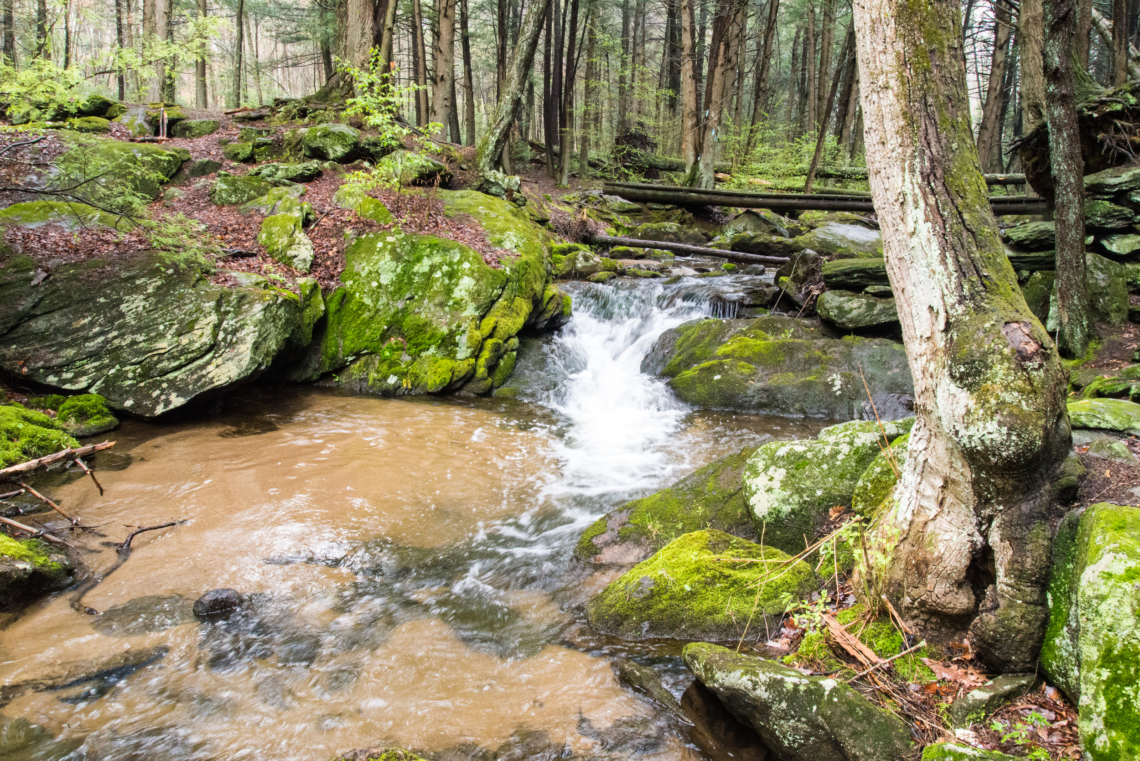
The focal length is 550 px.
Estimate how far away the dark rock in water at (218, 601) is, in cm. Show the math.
Edges: (193, 608), (243, 599)
Real size ≈ 35.6 cm
Size in pixels = √((243 - 193)² + (608 - 599)²) = 51 px
Depth = focal length × real size / size in pixels = 550 × 35.6 / 51 = 383.9 cm
